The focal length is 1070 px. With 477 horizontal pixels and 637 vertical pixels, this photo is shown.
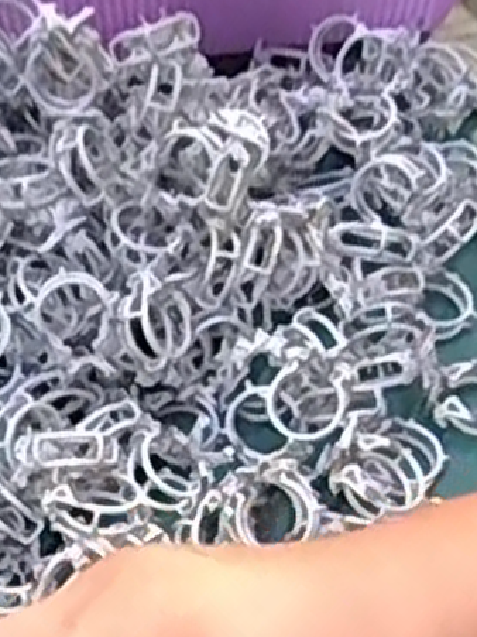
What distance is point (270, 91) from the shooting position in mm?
389

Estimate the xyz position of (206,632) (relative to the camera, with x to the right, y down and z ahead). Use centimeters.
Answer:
(-0.6, 6.2, 20.8)

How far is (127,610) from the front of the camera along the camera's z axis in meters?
0.208

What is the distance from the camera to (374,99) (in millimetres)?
399

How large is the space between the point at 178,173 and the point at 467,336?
0.375 ft

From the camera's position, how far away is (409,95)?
16.09 inches

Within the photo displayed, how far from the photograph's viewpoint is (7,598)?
28.9cm

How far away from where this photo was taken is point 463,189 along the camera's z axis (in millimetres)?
391

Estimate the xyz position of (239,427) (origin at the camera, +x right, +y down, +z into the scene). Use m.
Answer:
(0.000, 0.036, 0.347)

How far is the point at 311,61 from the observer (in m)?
0.426

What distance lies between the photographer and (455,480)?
343 millimetres

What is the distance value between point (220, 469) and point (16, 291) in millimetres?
85

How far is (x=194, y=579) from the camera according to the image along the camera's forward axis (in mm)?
213

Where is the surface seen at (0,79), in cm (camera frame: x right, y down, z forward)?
(-7.8, -7.7, 36.0)
